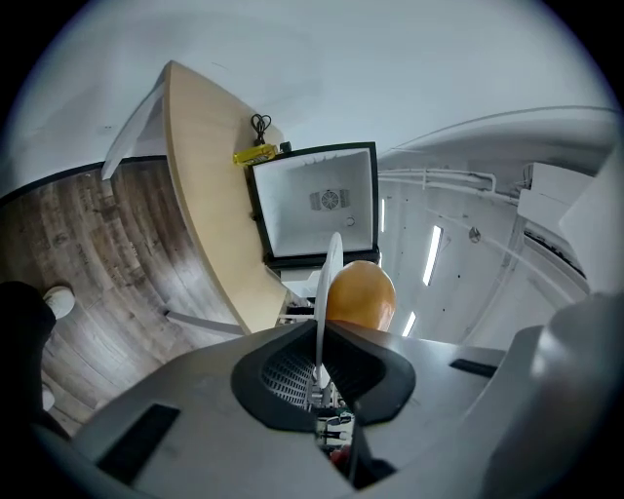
the spot at pixel (425, 148) z distance from camera (feet): 5.1
line length the spot at pixel (397, 254) to the spot at pixel (435, 214) (feet): 7.6
the spot at pixel (445, 287) observed depth (feet): 8.0
est. distance the spot at pixel (181, 302) to the spot at pixel (425, 148) (feet): 10.4
viewer distance to the spot at pixel (412, 150) (feet): 5.8
